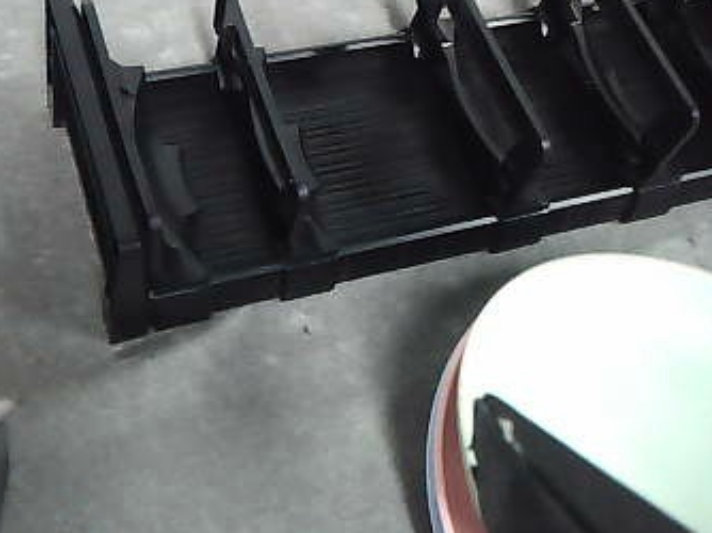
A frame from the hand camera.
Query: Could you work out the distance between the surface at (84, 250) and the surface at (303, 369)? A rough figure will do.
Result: roughly 105mm
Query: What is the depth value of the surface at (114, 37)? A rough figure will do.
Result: roughly 452mm
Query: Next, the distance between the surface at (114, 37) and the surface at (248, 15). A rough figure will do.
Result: roughly 70mm
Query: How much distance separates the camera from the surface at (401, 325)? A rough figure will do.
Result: roughly 421mm
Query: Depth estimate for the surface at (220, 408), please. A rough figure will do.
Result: roughly 383mm
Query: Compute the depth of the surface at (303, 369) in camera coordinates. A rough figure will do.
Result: roughly 400mm
